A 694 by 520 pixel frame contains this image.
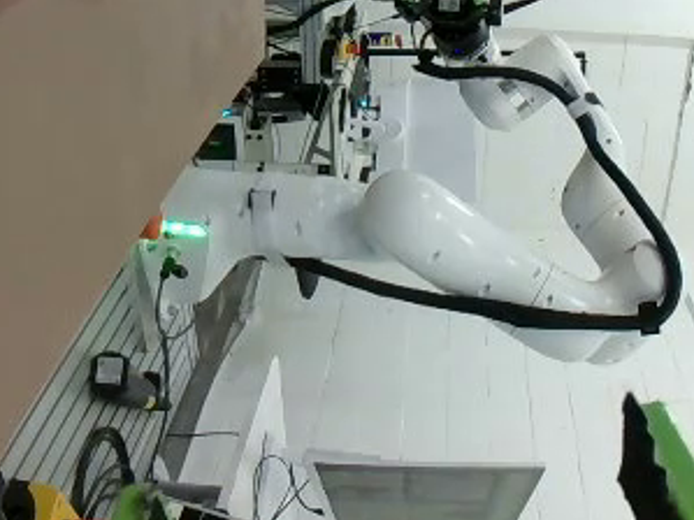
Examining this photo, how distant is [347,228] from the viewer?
1.012 metres

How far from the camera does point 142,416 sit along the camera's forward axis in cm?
113.1

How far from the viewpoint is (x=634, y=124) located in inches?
143.81

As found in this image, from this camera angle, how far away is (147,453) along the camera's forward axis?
1.155 metres

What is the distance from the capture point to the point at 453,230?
95.0 centimetres

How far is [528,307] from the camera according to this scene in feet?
3.165

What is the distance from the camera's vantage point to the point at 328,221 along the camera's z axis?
101.8 centimetres
